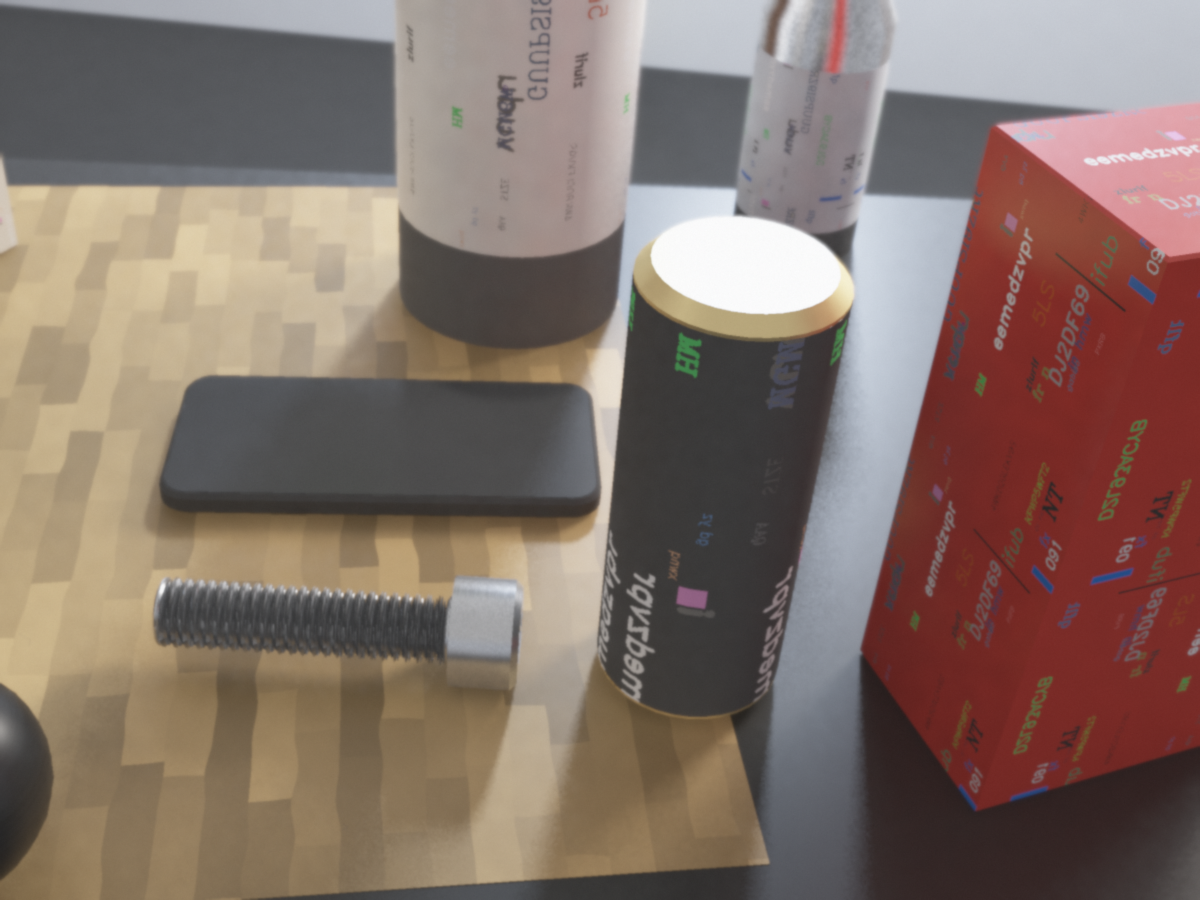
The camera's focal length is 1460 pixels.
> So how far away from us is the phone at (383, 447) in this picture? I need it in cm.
48.5 centimeters
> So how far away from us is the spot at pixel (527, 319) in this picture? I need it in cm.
54.5 centimeters
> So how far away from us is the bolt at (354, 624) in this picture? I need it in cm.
40.1 centimeters
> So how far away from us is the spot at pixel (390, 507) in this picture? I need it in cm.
46.6 centimeters
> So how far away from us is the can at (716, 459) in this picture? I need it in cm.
34.9 centimeters
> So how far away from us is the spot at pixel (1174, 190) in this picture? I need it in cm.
31.2 centimeters
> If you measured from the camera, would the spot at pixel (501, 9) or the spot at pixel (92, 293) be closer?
the spot at pixel (501, 9)
